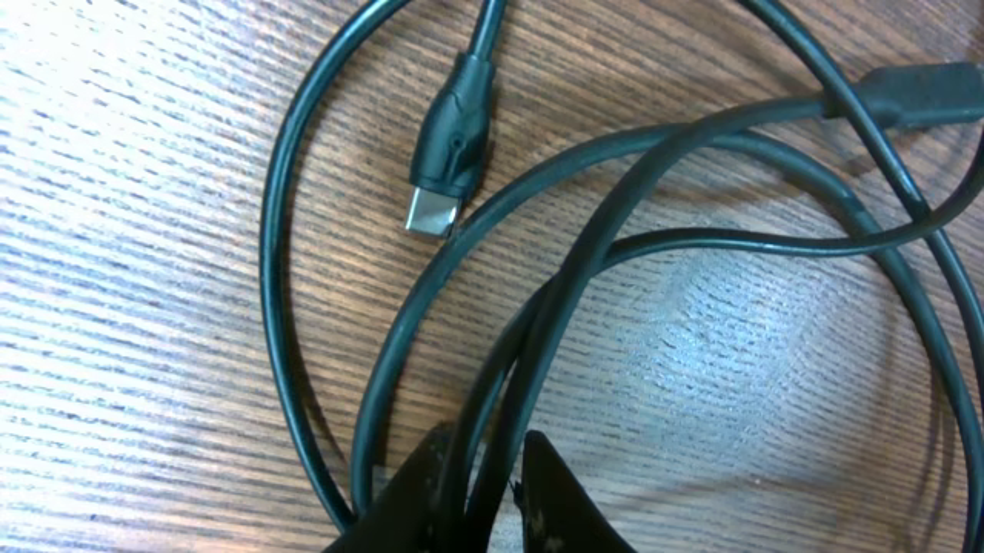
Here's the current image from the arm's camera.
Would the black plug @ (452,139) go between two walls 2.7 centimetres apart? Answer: yes
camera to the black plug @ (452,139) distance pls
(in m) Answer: 0.078 metres
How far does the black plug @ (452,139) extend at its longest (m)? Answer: 0.029 metres
